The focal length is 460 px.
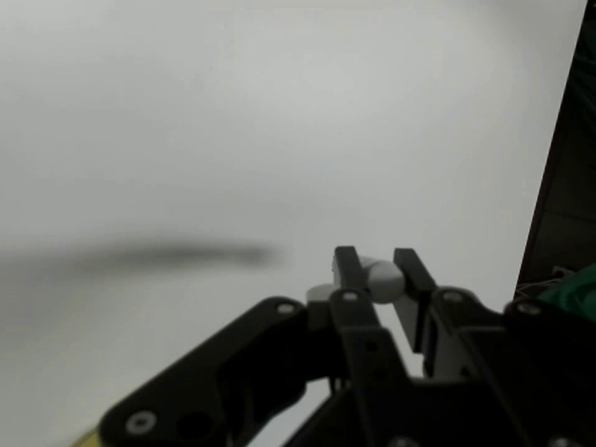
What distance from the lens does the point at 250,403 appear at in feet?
0.346

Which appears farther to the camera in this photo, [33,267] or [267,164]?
[267,164]

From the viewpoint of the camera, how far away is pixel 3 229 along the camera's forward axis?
20.5 cm

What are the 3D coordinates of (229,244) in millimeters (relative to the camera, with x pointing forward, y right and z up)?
(295, -44, -14)

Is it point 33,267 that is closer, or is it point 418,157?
point 33,267

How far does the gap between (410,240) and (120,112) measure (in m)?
0.306

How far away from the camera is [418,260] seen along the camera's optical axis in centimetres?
15.6

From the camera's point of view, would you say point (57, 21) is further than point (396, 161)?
No

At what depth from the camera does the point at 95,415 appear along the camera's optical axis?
0.259 meters

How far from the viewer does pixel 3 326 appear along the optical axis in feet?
0.705

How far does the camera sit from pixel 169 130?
24.9 cm

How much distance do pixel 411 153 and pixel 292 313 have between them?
1.065 feet

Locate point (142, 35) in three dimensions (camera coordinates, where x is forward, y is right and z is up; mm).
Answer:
(227, -77, 93)

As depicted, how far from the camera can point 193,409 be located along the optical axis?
0.284 feet

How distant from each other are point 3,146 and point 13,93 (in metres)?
0.023

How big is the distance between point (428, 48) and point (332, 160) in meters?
0.142

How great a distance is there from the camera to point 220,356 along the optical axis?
10.1 centimetres
